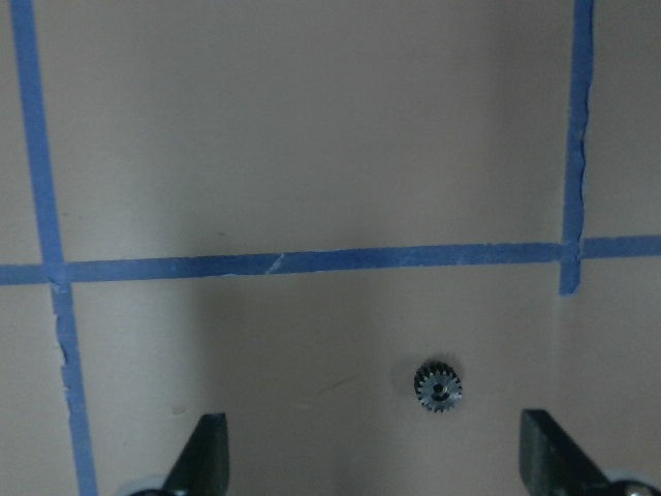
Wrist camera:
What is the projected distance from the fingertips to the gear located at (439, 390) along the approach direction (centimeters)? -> Estimated 7.4 cm.
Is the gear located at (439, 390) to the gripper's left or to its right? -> Pretty sure it's right.
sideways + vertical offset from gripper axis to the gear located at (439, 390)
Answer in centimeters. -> Shift 3.9 cm to the right and 2.0 cm down.
